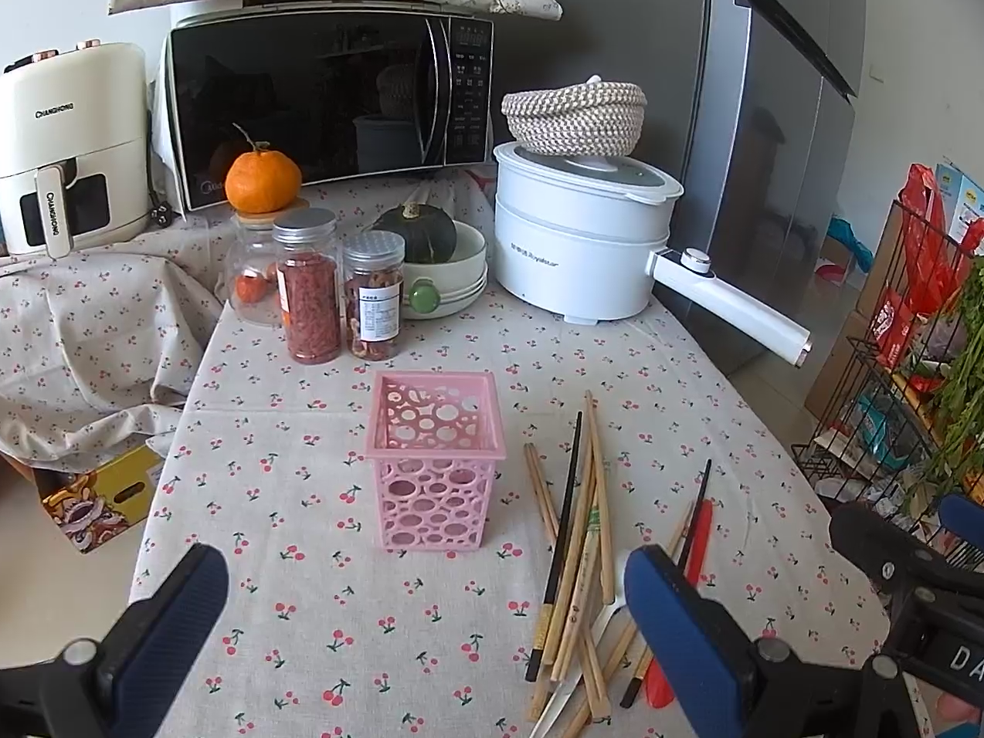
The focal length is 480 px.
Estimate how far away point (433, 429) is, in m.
0.328
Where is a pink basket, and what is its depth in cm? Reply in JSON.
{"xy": [434, 427], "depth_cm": 32.7}
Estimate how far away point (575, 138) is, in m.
0.432
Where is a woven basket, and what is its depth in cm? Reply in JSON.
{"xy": [597, 116], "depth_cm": 40.7}
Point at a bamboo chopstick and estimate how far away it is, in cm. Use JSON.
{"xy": [580, 722], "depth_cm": 21.8}
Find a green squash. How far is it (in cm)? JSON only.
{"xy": [429, 235], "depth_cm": 49.3}
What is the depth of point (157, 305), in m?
0.537
